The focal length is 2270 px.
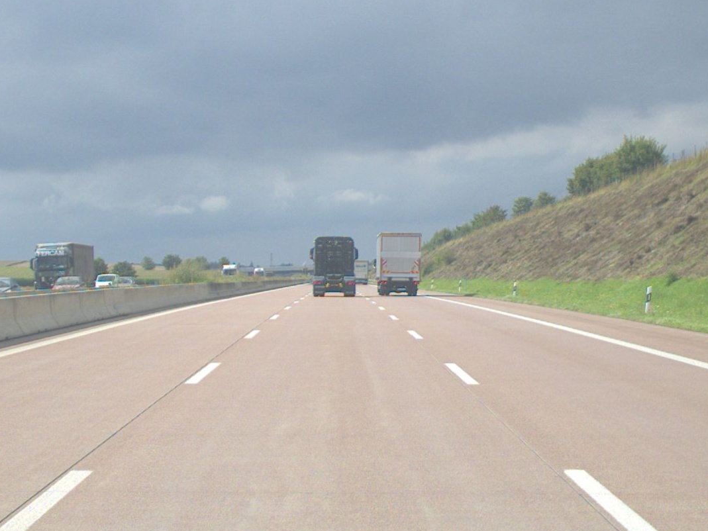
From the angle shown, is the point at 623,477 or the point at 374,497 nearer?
the point at 374,497

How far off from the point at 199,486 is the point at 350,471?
5.09ft

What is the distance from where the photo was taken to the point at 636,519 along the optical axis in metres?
13.5

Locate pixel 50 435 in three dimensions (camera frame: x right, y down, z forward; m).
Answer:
(-2.62, 1.45, 19.52)

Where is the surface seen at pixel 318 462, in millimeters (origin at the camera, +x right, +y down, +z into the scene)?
(-266, 1477, 17088)

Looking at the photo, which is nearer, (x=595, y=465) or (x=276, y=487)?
(x=276, y=487)

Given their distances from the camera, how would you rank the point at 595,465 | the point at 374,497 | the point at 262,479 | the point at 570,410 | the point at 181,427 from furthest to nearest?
the point at 570,410
the point at 181,427
the point at 595,465
the point at 262,479
the point at 374,497

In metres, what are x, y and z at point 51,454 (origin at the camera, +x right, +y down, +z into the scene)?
(-2.38, 1.47, 17.78)

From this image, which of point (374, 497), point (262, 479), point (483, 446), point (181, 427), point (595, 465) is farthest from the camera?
point (181, 427)

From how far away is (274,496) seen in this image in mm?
14569

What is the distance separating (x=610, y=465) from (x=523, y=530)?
403cm

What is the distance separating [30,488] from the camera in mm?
15048

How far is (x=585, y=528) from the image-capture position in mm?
13186

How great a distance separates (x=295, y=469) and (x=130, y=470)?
1215 mm

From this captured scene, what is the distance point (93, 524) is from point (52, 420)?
8531 mm

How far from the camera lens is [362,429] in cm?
2056

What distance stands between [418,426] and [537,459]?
3.53 meters

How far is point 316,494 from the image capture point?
14808mm

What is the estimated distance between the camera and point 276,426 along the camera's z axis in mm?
20825

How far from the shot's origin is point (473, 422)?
70.4 ft

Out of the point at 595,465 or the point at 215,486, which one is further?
the point at 595,465

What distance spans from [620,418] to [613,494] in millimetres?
7426

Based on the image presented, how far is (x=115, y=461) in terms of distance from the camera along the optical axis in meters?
17.1
